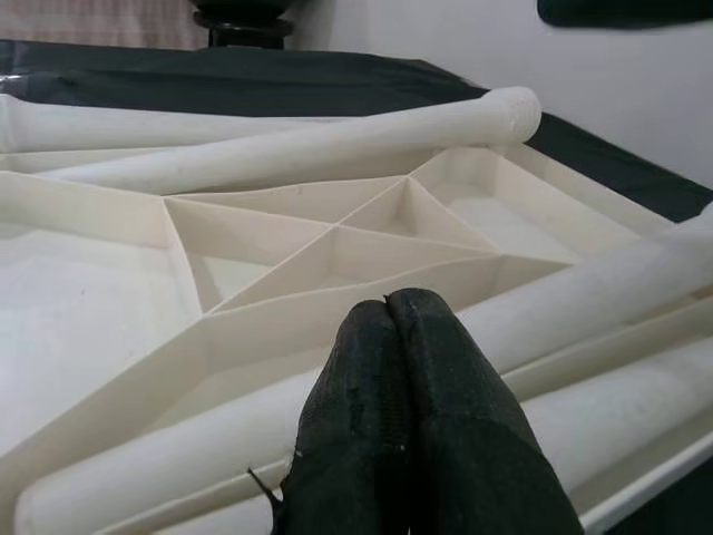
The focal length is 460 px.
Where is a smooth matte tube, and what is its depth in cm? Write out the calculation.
Location: (504, 117)
Endpoints: (81, 181), (541, 110)
Span in pixels = √((541 - 81)² + (181 - 110)²) = 465 px
Physical span ≈ 34.7 cm
Distance from the camera = focal length × physical span / span in pixels = 460 × 34.7 / 465 = 34.3 cm
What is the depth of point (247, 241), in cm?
25.3
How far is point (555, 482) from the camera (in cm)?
6.0
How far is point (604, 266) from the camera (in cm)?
20.3
